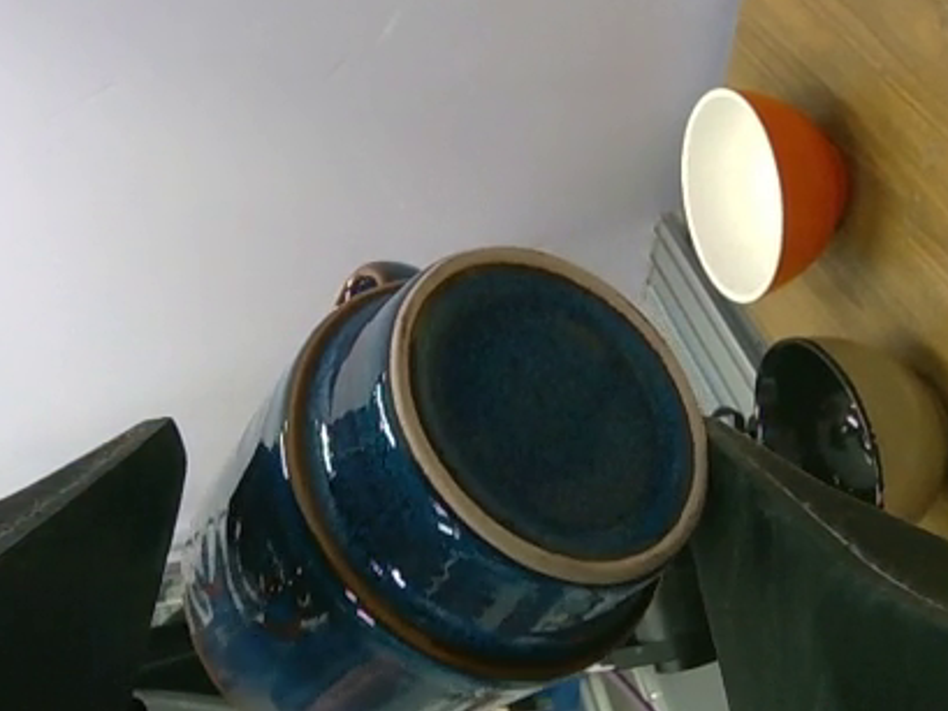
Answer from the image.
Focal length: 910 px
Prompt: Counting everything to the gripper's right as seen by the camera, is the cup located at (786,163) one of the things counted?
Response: Yes

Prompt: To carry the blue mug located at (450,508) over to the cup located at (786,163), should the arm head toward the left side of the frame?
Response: No

